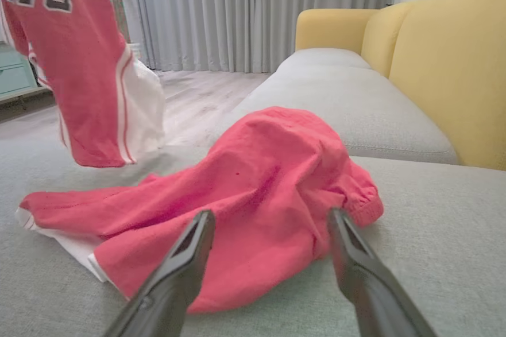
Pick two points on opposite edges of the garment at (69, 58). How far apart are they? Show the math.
Actual size: about 9.2 cm
Edges: (37, 76), (118, 31)
Size in the image = sqrt((118 - 37)^2 + (76 - 31)^2) = 93 px
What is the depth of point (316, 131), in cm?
24.4
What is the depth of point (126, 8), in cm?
315.6
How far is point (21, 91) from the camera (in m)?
1.881
